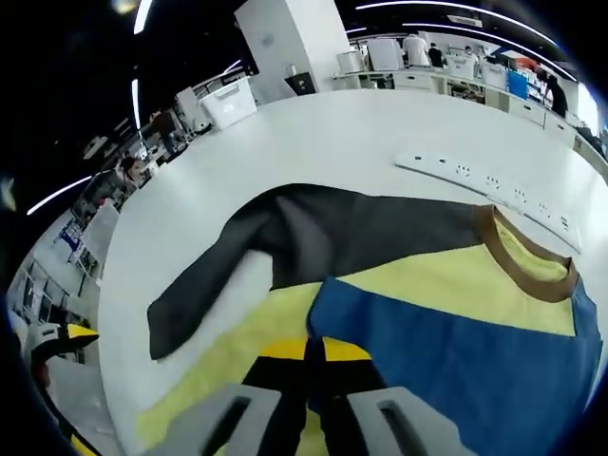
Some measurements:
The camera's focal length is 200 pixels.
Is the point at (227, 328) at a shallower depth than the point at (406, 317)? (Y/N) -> N
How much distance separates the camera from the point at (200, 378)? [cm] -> 12.0 centimetres
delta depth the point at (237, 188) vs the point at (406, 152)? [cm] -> 6.3 centimetres
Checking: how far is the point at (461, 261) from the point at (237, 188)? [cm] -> 31.0 centimetres
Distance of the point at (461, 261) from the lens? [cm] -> 12.0 centimetres
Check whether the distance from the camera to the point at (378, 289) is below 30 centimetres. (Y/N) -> Y
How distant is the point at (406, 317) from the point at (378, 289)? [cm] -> 2.9 centimetres
